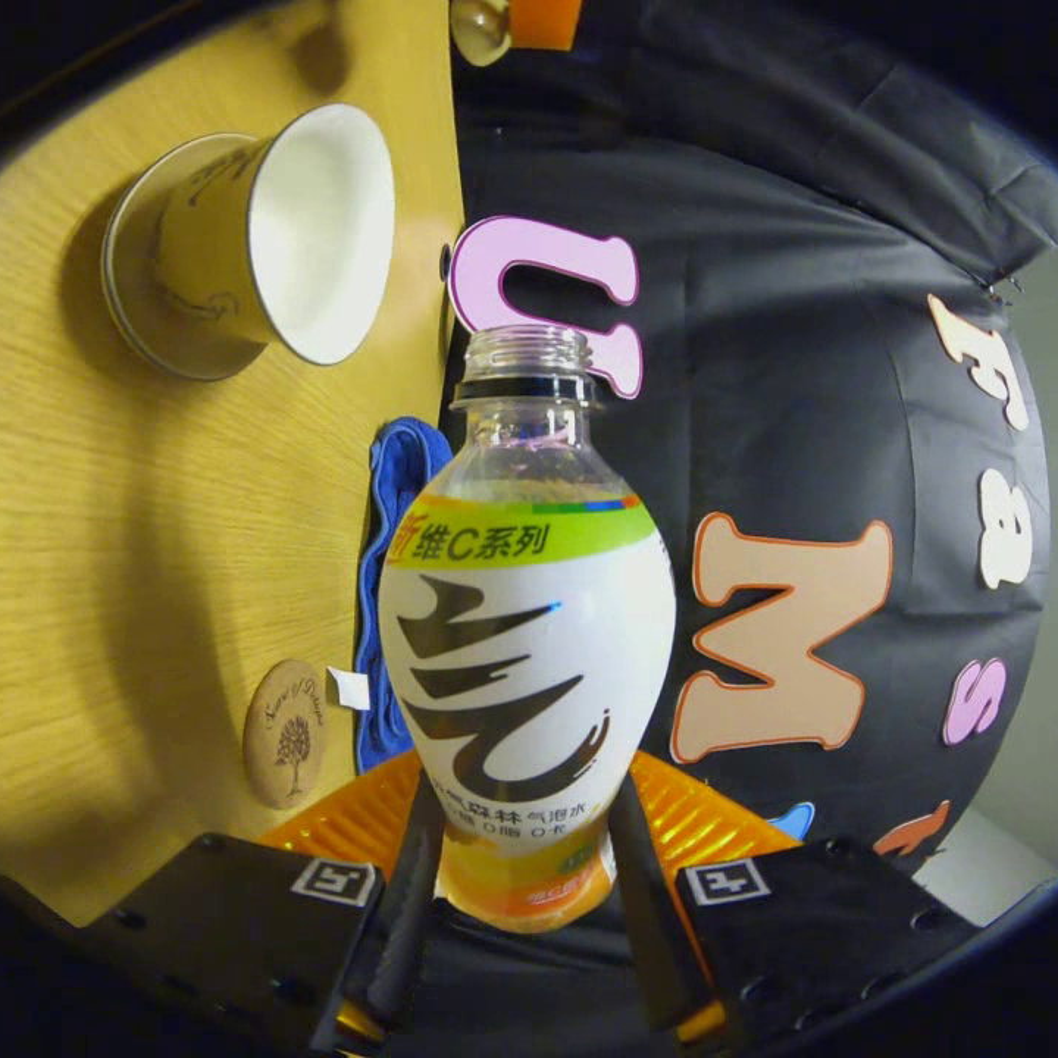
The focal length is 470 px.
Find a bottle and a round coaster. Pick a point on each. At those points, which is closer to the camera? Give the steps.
Bottle: at (528, 589), depth ~ 7.4 cm
Round coaster: at (287, 703), depth ~ 24.9 cm
Compare the depths: 7.4 < 24.9
Closer to the camera: bottle
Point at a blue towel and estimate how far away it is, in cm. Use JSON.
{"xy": [410, 453], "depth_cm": 43.9}
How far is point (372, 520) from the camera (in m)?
0.409
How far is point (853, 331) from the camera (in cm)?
52.3
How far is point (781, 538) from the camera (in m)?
0.563
